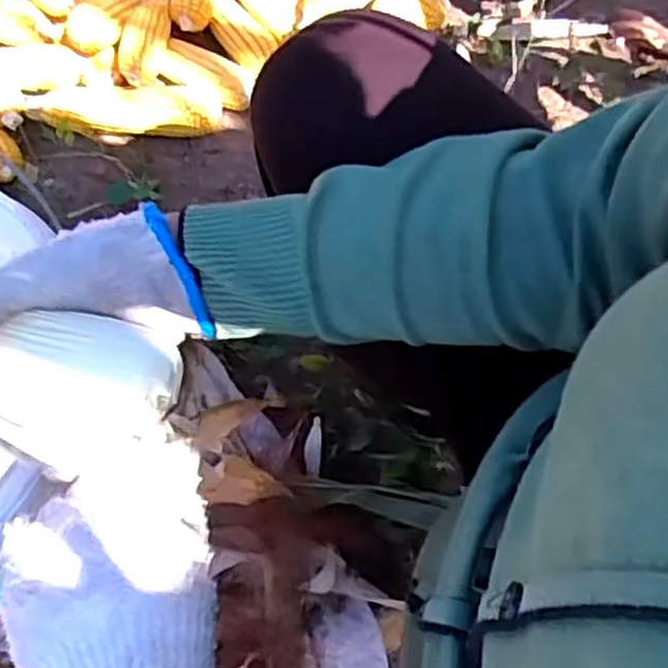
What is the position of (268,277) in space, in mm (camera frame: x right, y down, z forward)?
(-31, -27, 372)

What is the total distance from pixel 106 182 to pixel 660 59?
0.690m

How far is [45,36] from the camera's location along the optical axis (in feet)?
2.860

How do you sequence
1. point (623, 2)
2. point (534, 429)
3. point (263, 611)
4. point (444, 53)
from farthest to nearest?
1. point (623, 2)
2. point (263, 611)
3. point (444, 53)
4. point (534, 429)

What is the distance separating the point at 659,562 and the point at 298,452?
1.951ft

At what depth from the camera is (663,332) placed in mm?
218

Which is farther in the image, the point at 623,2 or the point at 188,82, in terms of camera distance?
the point at 623,2

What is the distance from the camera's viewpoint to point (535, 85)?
88.6 cm

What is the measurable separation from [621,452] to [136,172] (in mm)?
746

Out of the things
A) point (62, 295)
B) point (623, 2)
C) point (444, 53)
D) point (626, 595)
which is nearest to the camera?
point (626, 595)

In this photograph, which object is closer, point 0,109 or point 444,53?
point 444,53

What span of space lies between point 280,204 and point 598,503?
22.3cm

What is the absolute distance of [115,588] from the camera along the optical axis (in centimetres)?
31.7

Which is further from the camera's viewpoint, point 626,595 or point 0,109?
point 0,109

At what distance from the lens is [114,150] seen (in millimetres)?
871

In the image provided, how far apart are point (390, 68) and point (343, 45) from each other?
0.027 metres

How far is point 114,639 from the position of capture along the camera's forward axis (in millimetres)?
315

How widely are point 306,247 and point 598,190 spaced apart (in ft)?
0.435

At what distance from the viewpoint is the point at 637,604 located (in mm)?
192

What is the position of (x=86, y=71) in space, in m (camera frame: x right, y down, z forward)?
(-0.288, -0.305, 0.879)

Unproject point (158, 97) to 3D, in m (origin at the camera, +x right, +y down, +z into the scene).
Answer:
(-0.195, -0.262, 0.845)

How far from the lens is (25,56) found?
87.4 cm

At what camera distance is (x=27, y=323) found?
36.0 centimetres
